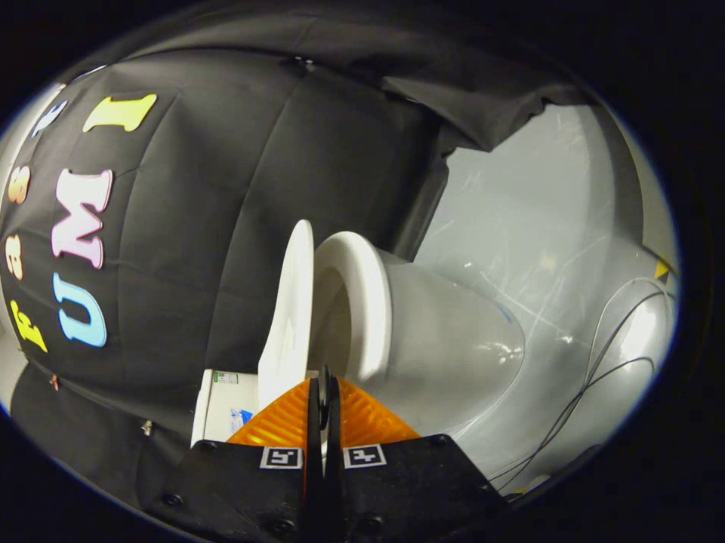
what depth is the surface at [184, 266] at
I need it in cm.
58.6
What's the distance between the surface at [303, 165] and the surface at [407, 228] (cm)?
38.4
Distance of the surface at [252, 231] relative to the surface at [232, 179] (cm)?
18.3
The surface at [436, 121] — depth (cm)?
73.3
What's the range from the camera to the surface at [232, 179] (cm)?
56.3
